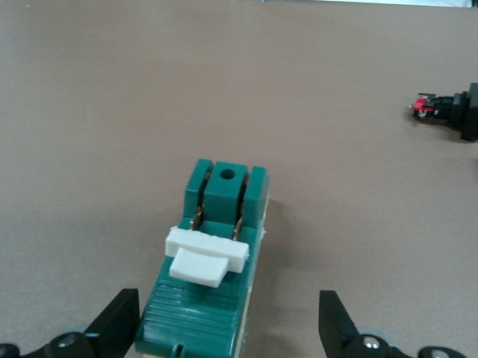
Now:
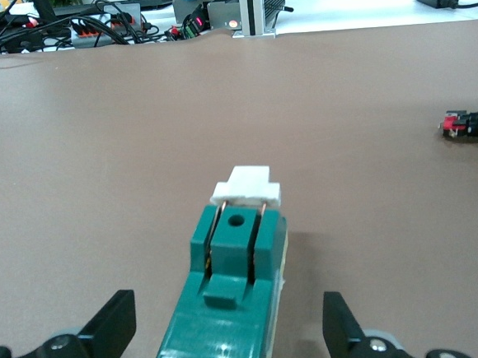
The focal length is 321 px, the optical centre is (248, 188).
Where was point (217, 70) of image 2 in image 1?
[203, 29]
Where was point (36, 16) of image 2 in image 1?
out of view
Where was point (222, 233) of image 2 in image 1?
[214, 184]
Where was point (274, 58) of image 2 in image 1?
[262, 22]
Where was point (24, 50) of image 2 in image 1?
out of view
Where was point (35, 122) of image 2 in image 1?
[8, 63]
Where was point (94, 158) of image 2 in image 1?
[77, 107]
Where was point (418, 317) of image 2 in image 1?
[375, 266]
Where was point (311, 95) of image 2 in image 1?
[296, 65]
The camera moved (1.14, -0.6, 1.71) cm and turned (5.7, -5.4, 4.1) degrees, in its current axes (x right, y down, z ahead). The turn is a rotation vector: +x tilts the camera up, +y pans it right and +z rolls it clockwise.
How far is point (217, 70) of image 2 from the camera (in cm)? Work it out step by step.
In image 1: (203, 29)
Lens distortion: small
Corrected for the turn = (203, 29) rotated by (-5.7, 5.4, -4.1) degrees = (225, 71)
Parallax in x = 225 - 217 = 8 px, too small to triangulate
Depth by eye: about 48.0 cm
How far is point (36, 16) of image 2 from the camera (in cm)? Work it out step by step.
In image 1: out of view, so can't triangulate
Depth by eye: about 83.8 cm
